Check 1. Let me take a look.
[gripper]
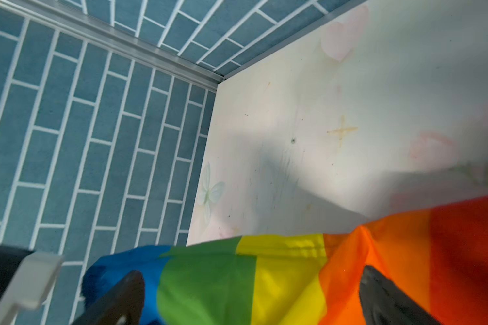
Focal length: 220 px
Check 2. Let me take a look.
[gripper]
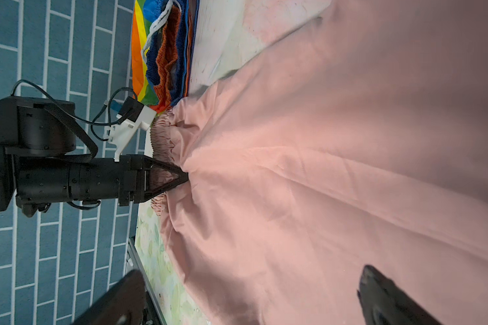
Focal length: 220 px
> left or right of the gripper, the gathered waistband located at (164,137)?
Left
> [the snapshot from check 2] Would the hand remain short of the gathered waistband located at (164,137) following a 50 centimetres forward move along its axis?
No
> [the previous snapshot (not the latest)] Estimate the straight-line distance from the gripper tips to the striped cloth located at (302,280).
~7.0 centimetres
